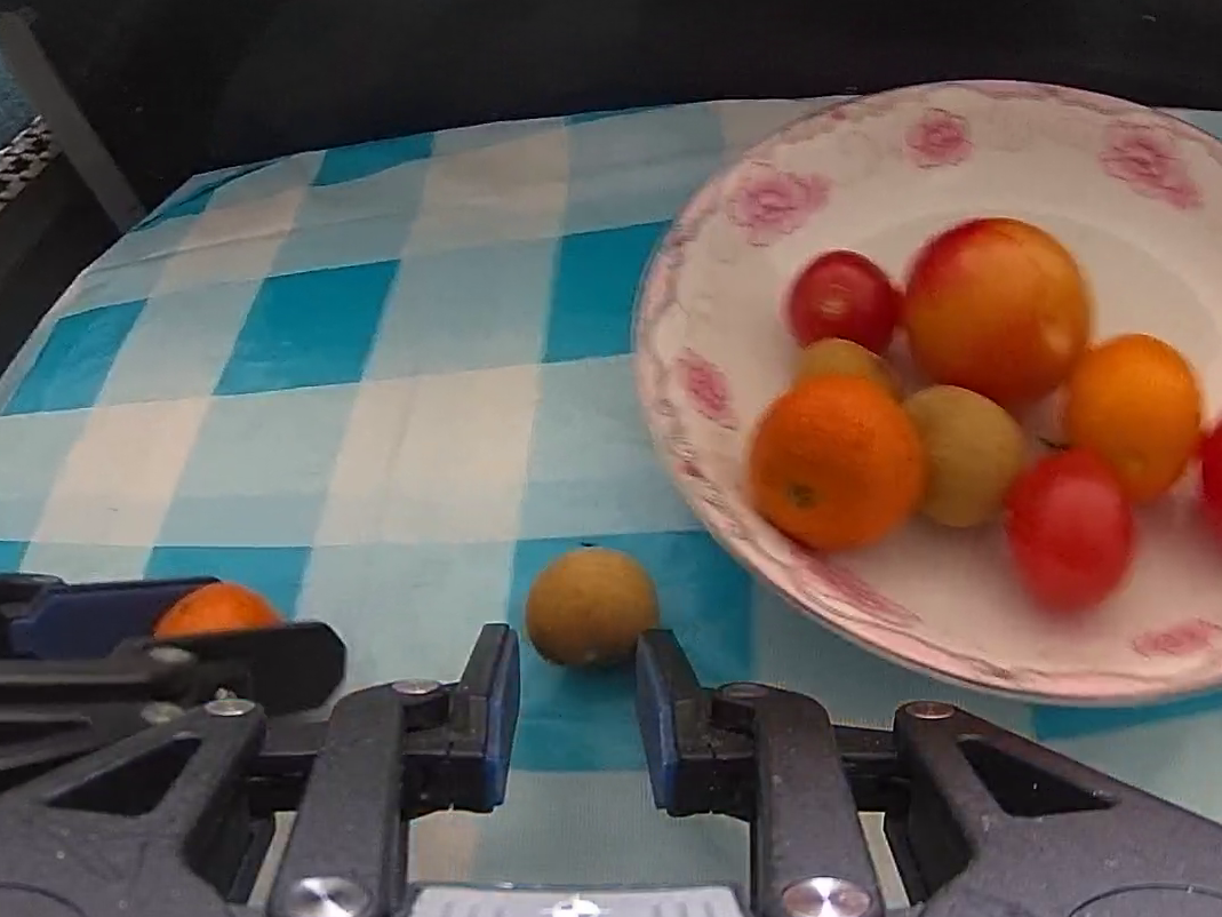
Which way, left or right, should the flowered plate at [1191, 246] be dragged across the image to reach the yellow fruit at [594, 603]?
left
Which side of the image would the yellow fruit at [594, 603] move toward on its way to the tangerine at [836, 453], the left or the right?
right
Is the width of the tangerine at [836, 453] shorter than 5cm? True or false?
True.
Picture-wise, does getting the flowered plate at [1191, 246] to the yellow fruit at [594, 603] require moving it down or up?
down
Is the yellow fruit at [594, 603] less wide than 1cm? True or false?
False.
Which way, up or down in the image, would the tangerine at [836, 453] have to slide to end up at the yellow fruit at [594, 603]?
down
